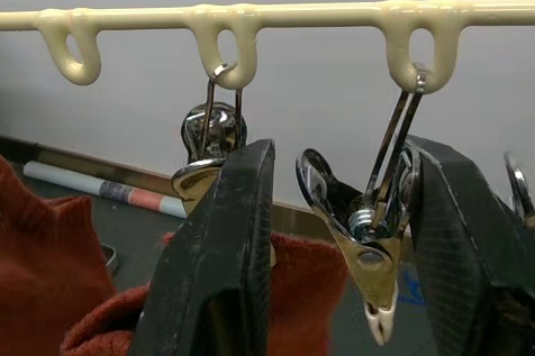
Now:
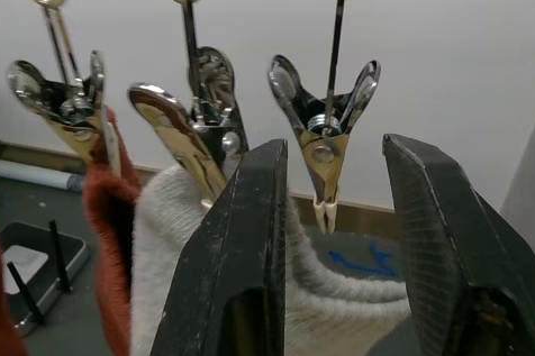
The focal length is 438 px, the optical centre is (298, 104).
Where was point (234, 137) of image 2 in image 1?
moved
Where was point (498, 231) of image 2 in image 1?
on the gripper
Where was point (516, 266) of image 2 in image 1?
on the gripper
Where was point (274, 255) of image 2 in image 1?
on the gripper
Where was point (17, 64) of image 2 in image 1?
moved
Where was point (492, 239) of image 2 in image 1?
on the gripper
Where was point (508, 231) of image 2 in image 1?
on the gripper
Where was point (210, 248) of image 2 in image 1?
on the gripper
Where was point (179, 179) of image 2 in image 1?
moved
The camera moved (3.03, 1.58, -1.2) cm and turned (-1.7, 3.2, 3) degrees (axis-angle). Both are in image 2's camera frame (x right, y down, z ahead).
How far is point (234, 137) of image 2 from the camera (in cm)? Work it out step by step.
Same point in image 1: it moved, so can't triangulate
Estimated depth ≈ 14.3 cm
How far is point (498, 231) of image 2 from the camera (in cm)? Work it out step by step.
Same point in image 1: it moves with the camera, so can't triangulate
Estimated depth ≈ 6.8 cm
